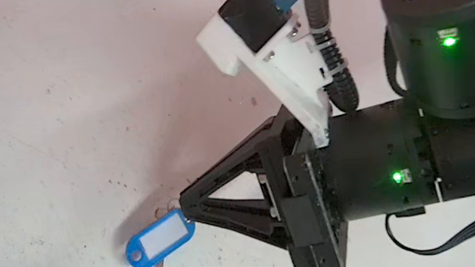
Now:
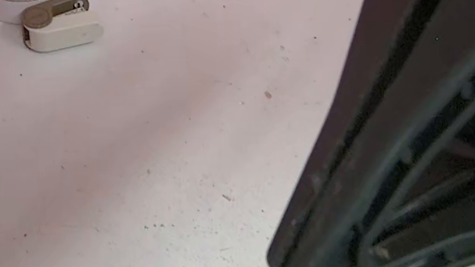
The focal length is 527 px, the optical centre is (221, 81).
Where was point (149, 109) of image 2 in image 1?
[145, 68]
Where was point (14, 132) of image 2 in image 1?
[11, 35]
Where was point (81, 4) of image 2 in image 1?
out of view
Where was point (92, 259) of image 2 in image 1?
[52, 192]
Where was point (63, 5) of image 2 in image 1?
out of view
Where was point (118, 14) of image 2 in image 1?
out of view
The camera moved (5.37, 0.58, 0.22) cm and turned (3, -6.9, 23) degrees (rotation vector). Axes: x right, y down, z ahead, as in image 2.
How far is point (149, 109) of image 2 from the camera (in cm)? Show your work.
Same point in image 1: (145, 68)
Lens distortion: small
Without the rotation = (145, 68) rotated by (-3, 6.9, -23) degrees = (214, 113)
Parallax in x = 214 - 149 = 65 px
Pixels from centre = 214 - 221 = -7 px
Depth = (focal length × move right - pixels from centre × move ahead) / parallax = (527 × 5.37 - (-7) × 0.22) / 65 = (2829.99 - (-1.54)) / 65 = 2831.53 / 65 = 43.6 cm
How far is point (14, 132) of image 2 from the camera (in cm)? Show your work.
Same point in image 1: (11, 35)
Lens distortion: small
Without the rotation = (11, 35) rotated by (-3, 6.9, -23) degrees = (84, 133)
Parallax in x = 84 - 14 = 70 px
Pixels from centre = 84 - 221 = -137 px
Depth = (focal length × move right - pixels from centre × move ahead) / parallax = (527 × 5.37 - (-137) × 0.22) / 70 = (2829.99 - (-30.14)) / 70 = 2860.13 / 70 = 40.9 cm
